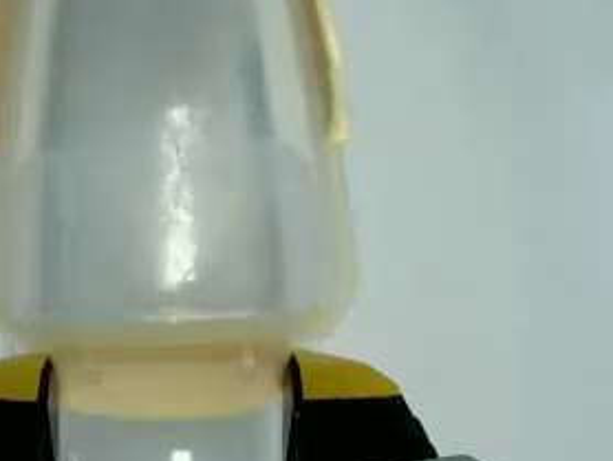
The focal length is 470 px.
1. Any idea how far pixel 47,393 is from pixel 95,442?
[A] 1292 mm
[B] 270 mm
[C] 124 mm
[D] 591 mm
[C]
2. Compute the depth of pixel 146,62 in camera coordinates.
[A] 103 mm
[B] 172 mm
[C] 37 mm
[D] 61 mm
[B]
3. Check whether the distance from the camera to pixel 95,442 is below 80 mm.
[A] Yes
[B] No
[B]
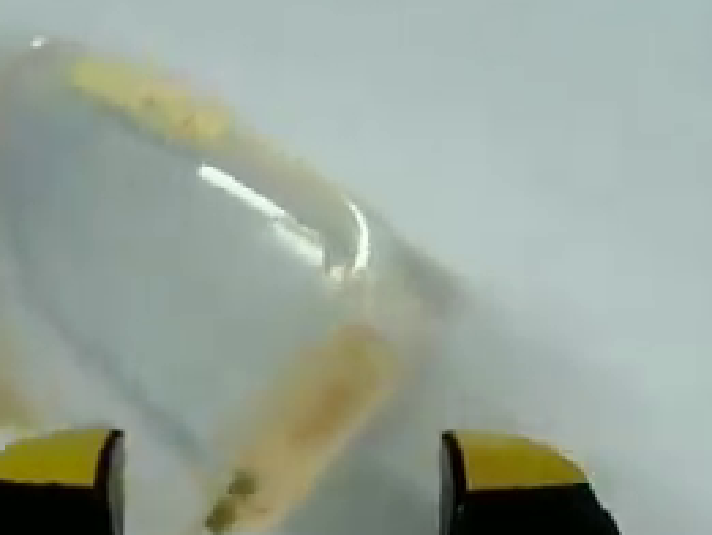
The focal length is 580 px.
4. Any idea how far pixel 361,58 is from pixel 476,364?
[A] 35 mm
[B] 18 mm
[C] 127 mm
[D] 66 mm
[C]
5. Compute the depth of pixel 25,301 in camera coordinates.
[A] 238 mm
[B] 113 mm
[A]
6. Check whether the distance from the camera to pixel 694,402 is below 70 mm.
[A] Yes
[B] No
[B]
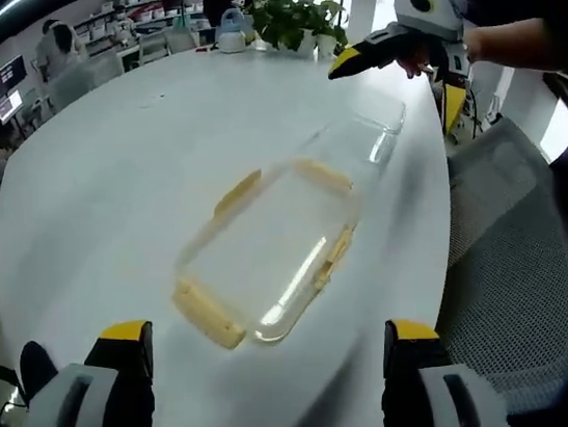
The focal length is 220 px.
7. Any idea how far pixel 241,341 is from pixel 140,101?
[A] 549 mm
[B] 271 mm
[A]
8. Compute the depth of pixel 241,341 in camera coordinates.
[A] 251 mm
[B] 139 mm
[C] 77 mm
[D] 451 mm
[B]
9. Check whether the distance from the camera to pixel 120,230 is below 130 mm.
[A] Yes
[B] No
[B]
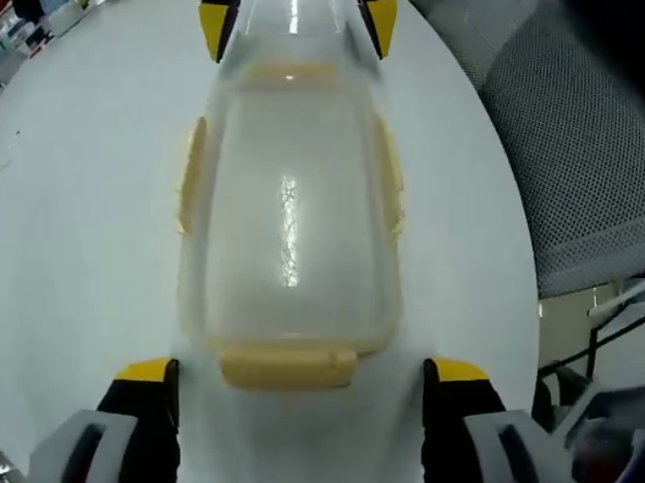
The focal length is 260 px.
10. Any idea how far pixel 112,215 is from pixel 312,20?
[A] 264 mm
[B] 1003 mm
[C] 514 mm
[A]
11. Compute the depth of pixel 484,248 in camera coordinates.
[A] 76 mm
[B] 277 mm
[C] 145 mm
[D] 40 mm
[C]
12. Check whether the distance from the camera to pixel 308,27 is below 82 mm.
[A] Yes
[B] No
[B]
